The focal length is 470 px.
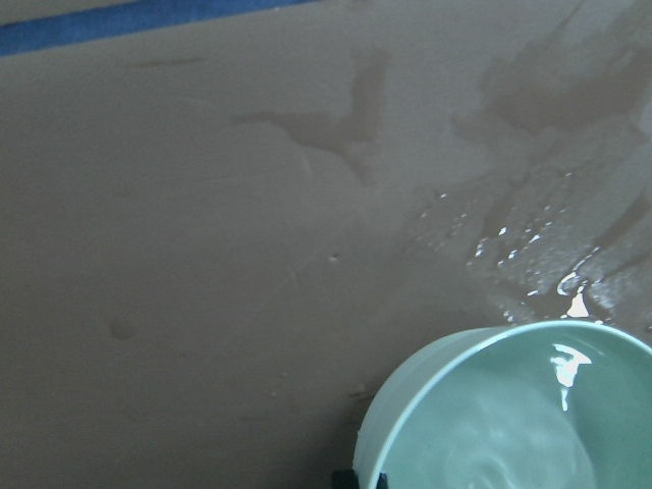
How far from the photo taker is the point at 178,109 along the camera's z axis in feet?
0.535

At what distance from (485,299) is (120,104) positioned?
0.152 meters

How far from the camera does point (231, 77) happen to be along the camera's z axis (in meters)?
0.164

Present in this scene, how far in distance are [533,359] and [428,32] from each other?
0.422 ft

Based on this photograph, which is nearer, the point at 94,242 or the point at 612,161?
the point at 94,242

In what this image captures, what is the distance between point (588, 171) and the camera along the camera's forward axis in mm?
186

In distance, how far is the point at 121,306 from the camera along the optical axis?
0.170m

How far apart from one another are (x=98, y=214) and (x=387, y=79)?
0.113m

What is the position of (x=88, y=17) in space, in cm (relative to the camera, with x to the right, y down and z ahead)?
(-7.8, -7.5, 15.5)

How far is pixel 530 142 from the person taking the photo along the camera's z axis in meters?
0.181

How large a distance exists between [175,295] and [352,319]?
0.218 ft

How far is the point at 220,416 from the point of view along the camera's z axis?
180 millimetres

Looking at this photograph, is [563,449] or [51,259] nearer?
[51,259]

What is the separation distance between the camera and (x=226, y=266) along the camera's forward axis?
0.567 feet

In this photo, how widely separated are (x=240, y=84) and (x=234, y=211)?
1.74 inches

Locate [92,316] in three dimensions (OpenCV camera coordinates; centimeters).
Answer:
(-8.4, 2.5, 16.9)

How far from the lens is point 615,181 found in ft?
0.616

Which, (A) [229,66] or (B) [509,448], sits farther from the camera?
(B) [509,448]

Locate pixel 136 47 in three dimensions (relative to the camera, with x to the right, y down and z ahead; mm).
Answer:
(-64, -67, 158)

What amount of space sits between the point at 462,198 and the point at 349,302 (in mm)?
58

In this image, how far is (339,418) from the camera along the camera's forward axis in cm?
18.7
